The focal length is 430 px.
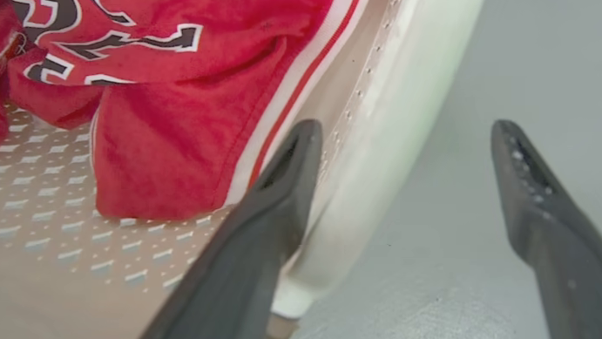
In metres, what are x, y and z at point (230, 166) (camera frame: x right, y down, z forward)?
(-0.033, -0.002, 0.218)

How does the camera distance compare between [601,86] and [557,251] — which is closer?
[557,251]

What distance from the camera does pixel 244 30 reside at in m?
0.204

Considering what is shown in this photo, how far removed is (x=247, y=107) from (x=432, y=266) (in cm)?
14.4

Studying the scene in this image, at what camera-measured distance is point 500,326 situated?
25.6cm

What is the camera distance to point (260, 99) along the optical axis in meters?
0.214

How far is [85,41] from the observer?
0.725ft

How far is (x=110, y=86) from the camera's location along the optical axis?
211 millimetres

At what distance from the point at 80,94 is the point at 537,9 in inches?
9.75

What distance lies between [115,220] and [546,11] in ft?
0.817

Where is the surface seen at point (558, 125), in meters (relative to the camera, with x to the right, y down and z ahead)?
(0.150, -0.024, 0.229)

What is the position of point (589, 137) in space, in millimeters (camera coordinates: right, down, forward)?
(169, -17, 226)

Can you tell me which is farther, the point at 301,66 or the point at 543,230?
the point at 301,66

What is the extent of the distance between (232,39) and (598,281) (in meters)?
0.175

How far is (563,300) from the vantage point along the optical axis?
0.228 feet

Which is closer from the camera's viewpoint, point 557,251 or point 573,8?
point 557,251

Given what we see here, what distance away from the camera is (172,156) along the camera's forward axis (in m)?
0.213

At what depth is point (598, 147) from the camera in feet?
0.740

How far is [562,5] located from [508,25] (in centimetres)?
3.4

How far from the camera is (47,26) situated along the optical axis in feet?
0.745

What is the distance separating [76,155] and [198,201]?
0.230ft
